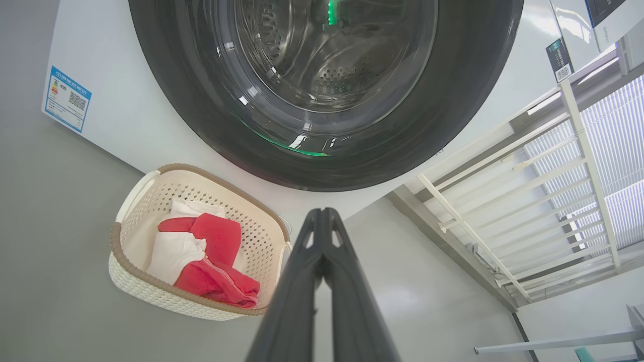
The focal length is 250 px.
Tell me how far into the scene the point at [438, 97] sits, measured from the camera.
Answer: About 35.6 cm
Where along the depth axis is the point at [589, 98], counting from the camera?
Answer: About 119.6 cm
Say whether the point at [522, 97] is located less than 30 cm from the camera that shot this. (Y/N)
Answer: N
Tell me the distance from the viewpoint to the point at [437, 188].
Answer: About 167.3 cm
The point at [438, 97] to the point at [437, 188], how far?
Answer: About 147.2 cm
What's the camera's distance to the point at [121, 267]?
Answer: About 29.2 cm
